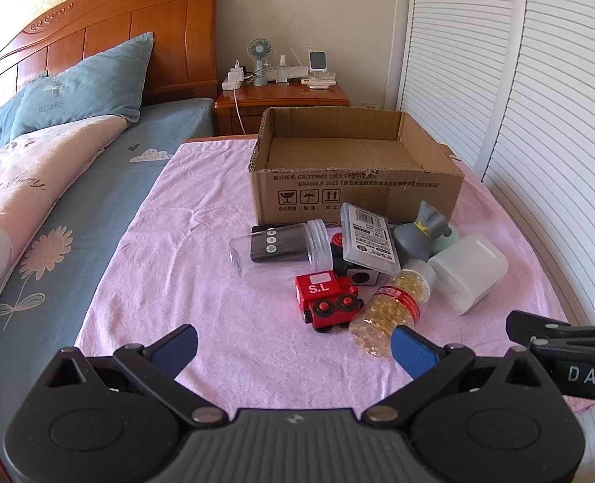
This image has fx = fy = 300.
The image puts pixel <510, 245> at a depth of 33.1cm.
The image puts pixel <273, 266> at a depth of 31.2cm.
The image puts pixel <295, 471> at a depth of 4.1cm.
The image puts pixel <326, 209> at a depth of 33.9cm.
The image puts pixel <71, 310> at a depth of 34.7cm.
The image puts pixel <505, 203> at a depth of 60.4cm.
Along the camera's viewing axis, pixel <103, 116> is 76.7cm out.
